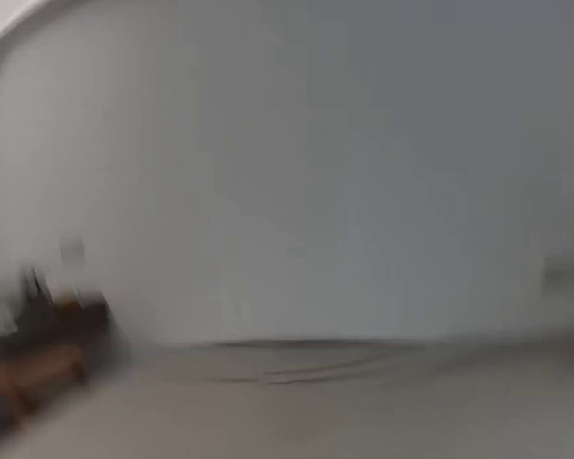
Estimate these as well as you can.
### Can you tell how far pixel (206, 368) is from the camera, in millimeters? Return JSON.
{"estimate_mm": 1424}

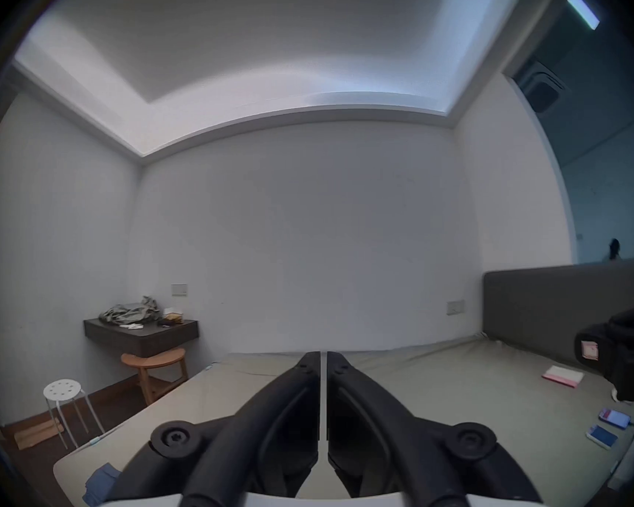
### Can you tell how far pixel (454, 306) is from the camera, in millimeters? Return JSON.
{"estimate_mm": 1334}

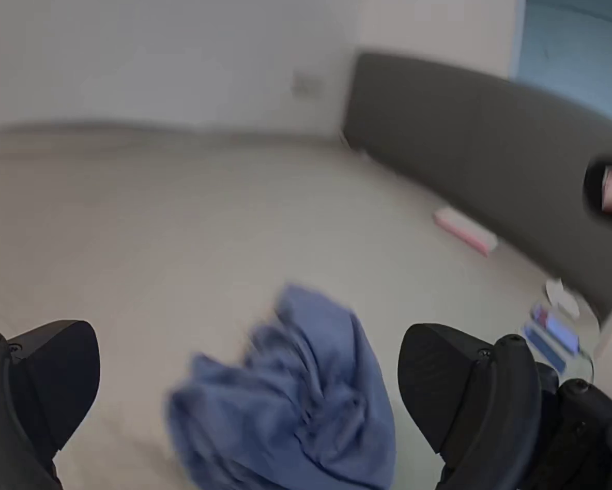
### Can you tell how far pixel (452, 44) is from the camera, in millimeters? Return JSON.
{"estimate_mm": 938}

